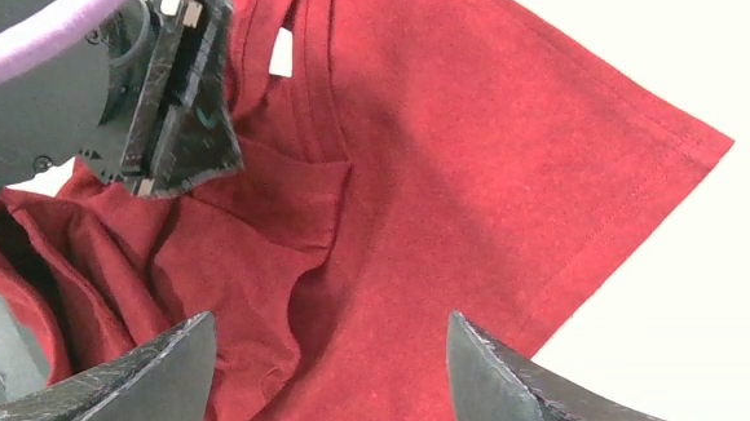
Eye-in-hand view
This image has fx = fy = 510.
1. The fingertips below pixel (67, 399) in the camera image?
no
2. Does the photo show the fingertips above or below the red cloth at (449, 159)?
below
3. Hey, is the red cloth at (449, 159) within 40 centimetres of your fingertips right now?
yes
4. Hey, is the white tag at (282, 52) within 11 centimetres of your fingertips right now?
no
